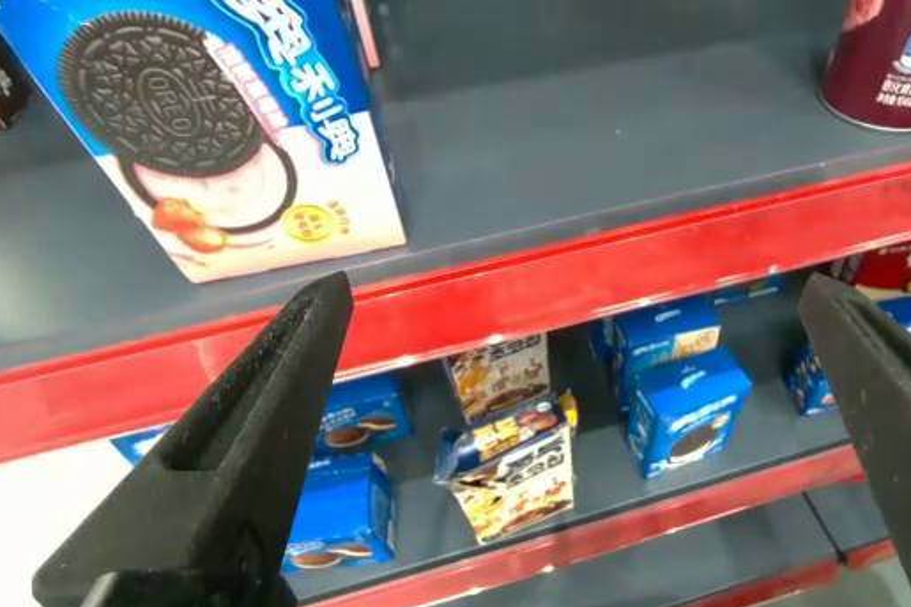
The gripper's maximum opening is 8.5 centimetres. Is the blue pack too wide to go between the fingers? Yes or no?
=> Yes
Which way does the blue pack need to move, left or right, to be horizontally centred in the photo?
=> Left
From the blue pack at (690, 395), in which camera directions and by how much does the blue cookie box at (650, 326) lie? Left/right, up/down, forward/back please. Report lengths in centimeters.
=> Left 2.8 centimetres; up 6.1 centimetres; forward 4.1 centimetres
